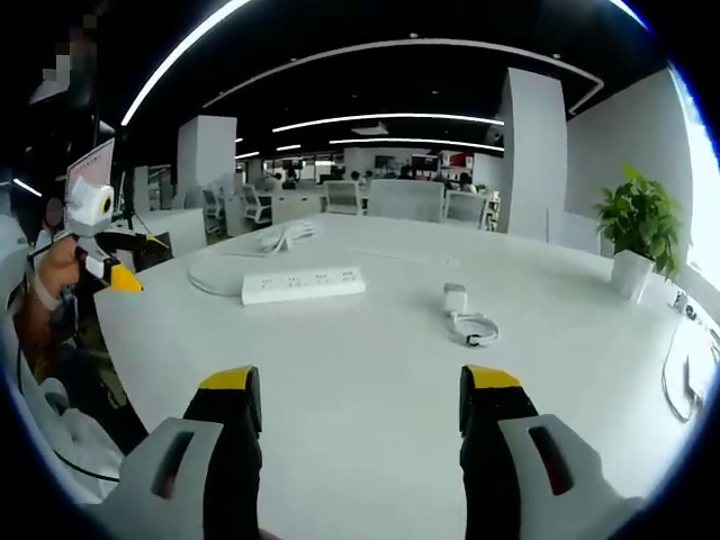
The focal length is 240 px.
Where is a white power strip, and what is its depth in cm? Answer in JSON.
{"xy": [323, 281], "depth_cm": 38.0}
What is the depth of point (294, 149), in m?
4.801
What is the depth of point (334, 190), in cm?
270.4
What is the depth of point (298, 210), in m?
2.969
